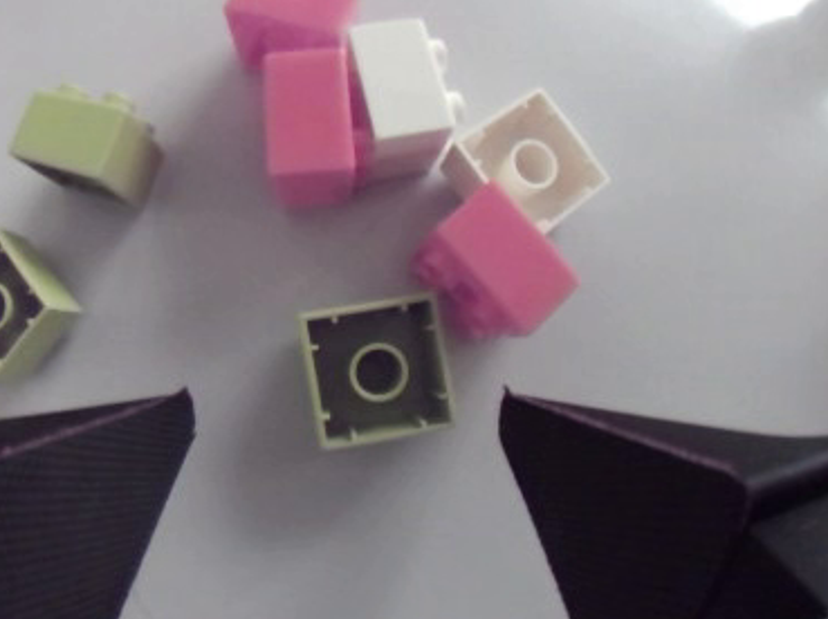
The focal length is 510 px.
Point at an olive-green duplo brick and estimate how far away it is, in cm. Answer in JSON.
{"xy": [373, 346], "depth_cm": 11.4}
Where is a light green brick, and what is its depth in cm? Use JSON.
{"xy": [10, 308], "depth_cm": 11.4}
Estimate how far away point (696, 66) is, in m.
0.15
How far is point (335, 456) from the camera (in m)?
0.13
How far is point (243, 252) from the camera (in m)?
0.14
